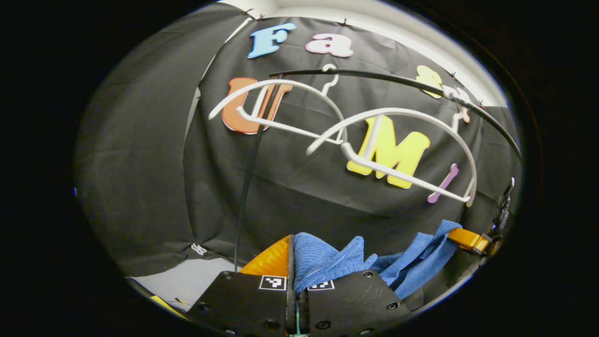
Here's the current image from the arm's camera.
> From the camera's viewpoint, is pixel (385, 199) closer in than pixel (365, 92)? (Y/N)
N
> how far is it pixel (279, 265) to pixel (400, 244)
Report lengths in millimeters.
885
> In this picture, how far from the camera is pixel (279, 265)? Report lengths in millimeters.
84
> distance camera pixel (400, 244)
Report lengths in millimeters.
609
> distance pixel (365, 92) and pixel (385, 199)
Report lengths in millimeters.
499
> Taking depth into account, what's the distance between pixel (419, 165) and pixel (197, 184)? Report lengths in millimeters.
1047
